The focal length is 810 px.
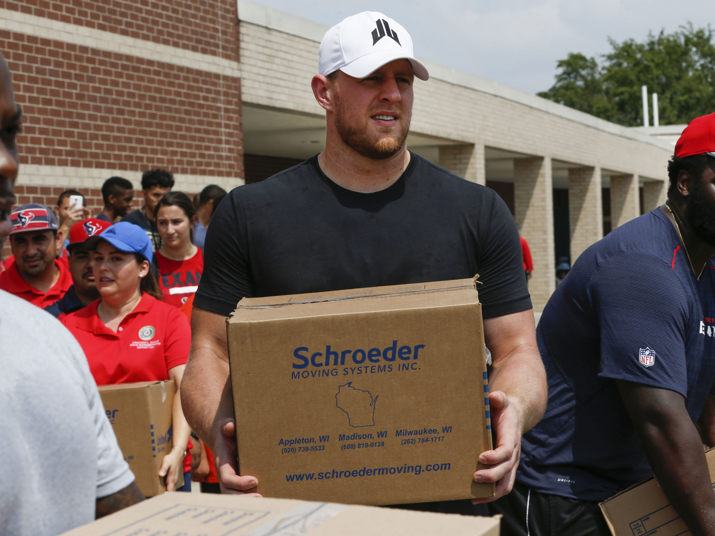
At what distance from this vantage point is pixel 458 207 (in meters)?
2.43

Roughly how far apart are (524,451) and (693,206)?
3.54 ft

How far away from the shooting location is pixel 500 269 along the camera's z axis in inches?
96.4

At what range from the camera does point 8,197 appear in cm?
123

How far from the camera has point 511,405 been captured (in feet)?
7.01

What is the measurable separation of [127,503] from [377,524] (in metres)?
0.54

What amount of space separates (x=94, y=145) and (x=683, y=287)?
847cm

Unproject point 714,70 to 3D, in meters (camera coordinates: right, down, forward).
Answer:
(22.77, -12.61, 52.84)

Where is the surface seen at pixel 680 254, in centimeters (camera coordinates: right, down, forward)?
(113, -5, 289)

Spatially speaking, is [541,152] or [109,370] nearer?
[109,370]

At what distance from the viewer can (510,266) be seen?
2.46 metres

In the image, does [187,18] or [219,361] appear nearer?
[219,361]

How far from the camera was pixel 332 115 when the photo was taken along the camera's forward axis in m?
2.53

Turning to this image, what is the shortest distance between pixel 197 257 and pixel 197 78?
19.0ft

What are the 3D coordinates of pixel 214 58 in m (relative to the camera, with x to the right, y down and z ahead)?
(-2.02, -2.95, 11.34)

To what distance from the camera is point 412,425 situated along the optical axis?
77.5 inches

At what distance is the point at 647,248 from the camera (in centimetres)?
281

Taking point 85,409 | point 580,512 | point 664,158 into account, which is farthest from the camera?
point 664,158

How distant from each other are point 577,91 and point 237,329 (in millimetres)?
59389

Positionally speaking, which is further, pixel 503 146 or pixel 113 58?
pixel 503 146

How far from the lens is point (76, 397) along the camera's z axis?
1352 millimetres

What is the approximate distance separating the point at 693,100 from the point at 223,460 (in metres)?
54.9

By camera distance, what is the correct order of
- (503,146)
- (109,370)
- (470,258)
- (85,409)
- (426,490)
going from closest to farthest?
(85,409) → (426,490) → (470,258) → (109,370) → (503,146)
